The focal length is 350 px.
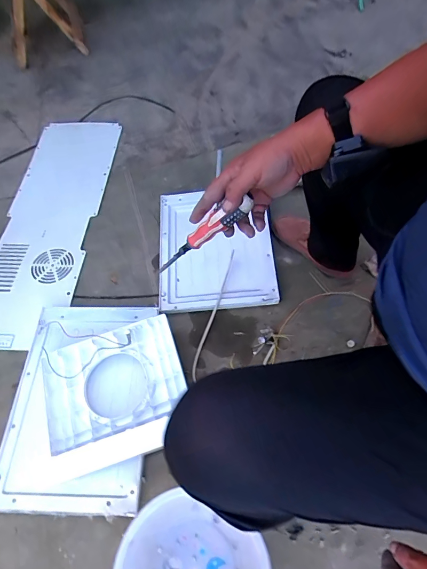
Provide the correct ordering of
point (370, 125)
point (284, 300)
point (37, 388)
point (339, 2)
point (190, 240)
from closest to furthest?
1. point (370, 125)
2. point (190, 240)
3. point (37, 388)
4. point (284, 300)
5. point (339, 2)

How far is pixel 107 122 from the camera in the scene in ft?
4.054

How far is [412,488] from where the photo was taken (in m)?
0.279

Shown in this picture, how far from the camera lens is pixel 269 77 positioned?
4.331 feet

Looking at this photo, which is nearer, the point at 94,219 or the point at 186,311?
the point at 186,311

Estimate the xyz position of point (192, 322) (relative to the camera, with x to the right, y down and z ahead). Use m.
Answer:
(-0.050, 0.092, 0.839)

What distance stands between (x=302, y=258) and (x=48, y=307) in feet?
2.200

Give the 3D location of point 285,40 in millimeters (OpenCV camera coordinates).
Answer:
(285, -964, 1368)

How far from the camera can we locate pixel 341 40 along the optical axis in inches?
54.51

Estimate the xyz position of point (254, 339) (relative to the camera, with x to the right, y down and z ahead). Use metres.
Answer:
(0.097, 0.129, 0.814)

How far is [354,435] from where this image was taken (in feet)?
0.985

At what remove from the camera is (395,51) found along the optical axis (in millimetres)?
1490

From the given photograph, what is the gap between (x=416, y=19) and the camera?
1474 mm

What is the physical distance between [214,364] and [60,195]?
96.7 cm

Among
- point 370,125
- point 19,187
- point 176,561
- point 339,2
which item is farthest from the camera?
point 339,2

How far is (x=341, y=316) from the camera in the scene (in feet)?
2.679

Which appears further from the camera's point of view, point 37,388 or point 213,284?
point 213,284

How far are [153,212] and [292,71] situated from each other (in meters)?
0.849

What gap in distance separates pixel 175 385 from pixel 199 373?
66 mm

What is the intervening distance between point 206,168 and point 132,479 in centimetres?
87.2

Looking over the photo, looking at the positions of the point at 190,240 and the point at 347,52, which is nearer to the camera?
the point at 190,240

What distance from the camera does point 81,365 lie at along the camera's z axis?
2.462 feet

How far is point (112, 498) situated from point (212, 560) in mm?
215
